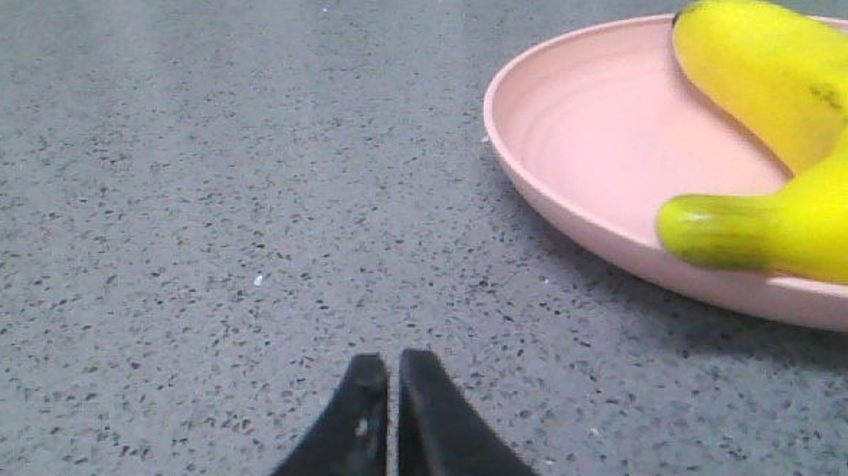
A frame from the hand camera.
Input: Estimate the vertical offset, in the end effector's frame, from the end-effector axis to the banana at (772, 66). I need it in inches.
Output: 1.6 up
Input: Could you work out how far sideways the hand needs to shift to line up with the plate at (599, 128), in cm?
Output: 8.8 right
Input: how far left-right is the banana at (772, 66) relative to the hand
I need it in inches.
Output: 5.2 right
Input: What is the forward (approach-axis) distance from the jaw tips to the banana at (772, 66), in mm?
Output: 150
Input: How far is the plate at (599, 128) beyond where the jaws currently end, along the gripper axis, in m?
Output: 0.187
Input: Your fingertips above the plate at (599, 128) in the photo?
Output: no
